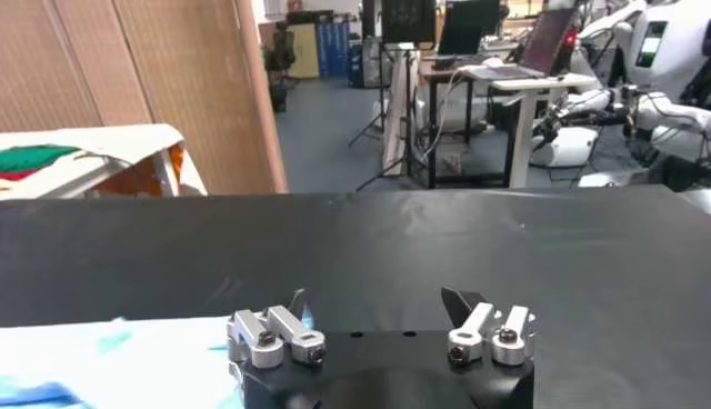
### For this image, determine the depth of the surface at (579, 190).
about 55.7 cm

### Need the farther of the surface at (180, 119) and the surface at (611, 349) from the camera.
the surface at (180, 119)

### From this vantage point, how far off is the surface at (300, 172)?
about 300.7 cm

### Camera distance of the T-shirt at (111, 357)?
about 32.8 cm

